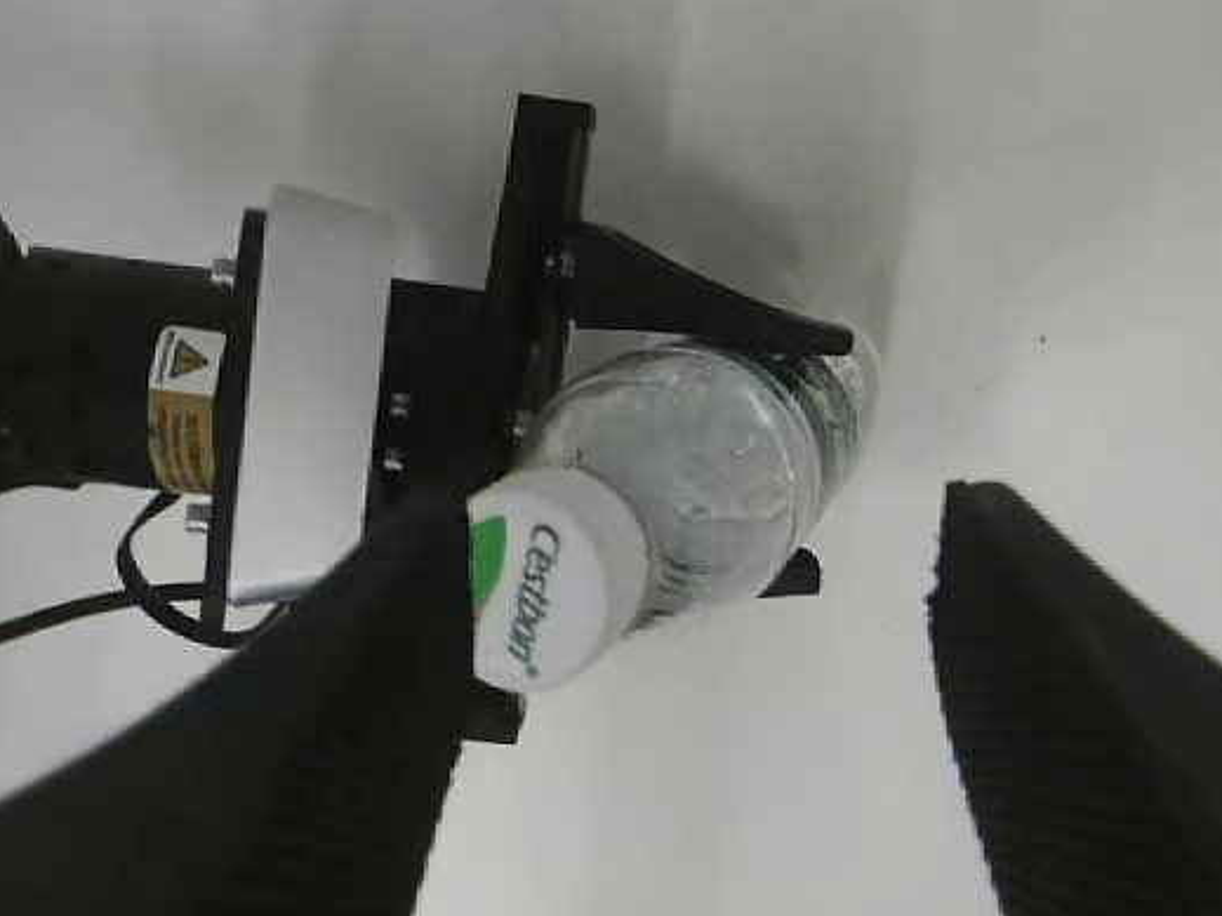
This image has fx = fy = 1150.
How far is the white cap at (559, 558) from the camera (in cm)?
17.0
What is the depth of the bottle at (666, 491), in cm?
23.5
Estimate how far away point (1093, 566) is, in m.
0.098
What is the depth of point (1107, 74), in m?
0.305
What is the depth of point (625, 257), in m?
0.271
